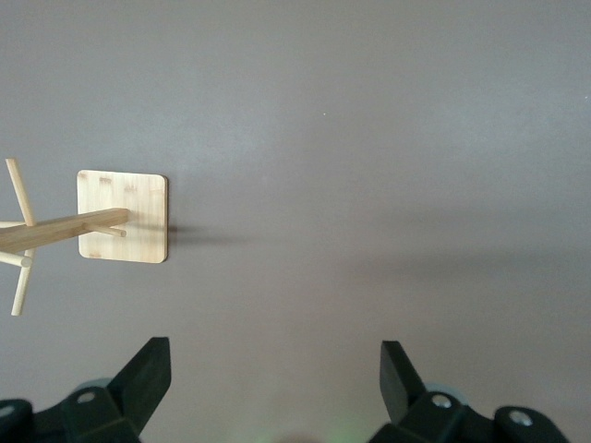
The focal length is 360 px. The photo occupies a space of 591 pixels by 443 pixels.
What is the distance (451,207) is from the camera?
24.39 inches

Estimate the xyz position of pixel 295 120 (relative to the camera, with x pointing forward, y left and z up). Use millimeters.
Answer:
(610, 6, 179)

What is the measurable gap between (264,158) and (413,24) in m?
0.328

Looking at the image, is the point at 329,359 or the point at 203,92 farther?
the point at 329,359

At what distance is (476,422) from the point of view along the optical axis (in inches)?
4.09

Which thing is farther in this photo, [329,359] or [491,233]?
[329,359]

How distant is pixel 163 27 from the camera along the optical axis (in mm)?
597

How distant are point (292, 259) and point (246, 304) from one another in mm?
120

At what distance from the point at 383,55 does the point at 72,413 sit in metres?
0.627

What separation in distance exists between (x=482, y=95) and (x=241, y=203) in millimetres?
447

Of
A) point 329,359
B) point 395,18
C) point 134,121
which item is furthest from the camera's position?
point 329,359

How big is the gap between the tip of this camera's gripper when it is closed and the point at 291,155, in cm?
48.9

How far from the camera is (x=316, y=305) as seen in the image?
0.653m

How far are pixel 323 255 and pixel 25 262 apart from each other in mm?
427

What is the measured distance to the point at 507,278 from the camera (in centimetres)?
63.3

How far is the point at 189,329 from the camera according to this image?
66.9 centimetres

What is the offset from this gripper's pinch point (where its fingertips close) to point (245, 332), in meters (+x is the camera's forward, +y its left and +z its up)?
(0.501, 0.089, -0.137)

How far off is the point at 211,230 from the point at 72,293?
0.295 meters

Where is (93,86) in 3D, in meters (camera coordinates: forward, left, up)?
(0.614, 0.354, 0.241)

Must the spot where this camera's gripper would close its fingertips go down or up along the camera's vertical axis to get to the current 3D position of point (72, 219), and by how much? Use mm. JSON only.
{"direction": "up", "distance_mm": 71}

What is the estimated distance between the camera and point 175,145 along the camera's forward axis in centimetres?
62.3

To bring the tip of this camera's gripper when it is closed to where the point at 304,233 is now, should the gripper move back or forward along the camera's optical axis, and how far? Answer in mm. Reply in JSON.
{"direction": "forward", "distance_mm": 471}

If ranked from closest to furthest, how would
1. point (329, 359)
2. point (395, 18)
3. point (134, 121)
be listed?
point (395, 18) → point (134, 121) → point (329, 359)

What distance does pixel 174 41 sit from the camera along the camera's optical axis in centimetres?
59.9

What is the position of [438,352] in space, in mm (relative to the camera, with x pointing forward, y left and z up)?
(656, -257, -233)

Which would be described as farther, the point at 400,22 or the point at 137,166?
the point at 137,166

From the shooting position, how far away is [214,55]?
1.968ft
